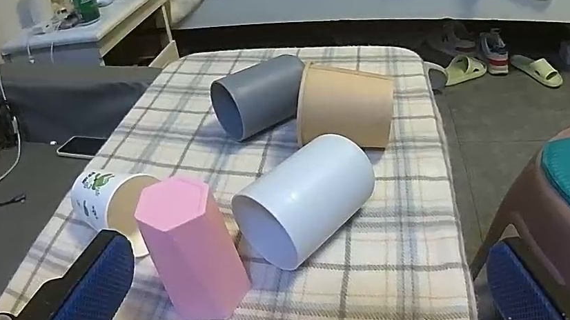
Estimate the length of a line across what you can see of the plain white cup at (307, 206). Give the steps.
True size ~ 6.7 cm
Edges: (278, 165), (330, 238)
Size in the image = sqrt((330 - 278)**2 + (238 - 165)**2) = 90 px
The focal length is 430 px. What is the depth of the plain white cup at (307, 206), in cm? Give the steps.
Distance from the camera = focal length * true size / size in the image = 430 * 6.7 / 90 = 32.0 cm
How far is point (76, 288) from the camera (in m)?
0.07
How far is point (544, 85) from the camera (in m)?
1.47
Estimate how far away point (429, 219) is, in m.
0.35
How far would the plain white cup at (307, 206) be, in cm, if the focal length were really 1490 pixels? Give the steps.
Distance from the camera = focal length * true size / size in the image = 1490 * 6.7 / 90 = 110.9 cm
